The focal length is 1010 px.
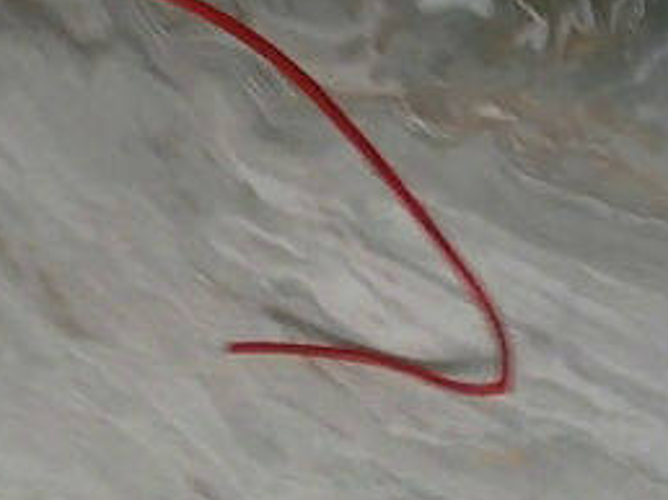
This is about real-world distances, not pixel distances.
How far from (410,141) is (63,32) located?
0.139 meters

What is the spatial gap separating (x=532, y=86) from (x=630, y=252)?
5.0 cm

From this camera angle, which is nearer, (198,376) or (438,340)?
(438,340)

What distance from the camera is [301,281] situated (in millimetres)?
300

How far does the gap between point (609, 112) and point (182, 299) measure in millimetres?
140

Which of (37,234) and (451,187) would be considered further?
(37,234)

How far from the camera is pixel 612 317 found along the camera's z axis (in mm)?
258

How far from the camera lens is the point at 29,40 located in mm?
355

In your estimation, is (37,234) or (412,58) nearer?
(412,58)

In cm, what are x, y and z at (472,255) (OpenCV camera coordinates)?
(3.6, 0.1, 27.6)

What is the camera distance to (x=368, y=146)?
0.291 meters

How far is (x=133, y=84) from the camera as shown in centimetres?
33.2

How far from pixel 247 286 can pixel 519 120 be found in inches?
3.75

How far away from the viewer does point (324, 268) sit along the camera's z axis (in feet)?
0.972

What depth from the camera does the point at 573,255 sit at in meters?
0.263

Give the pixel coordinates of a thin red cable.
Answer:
(366, 159)

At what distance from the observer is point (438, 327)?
27.9 centimetres

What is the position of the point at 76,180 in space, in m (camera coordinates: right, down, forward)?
(-0.089, -0.024, 0.342)
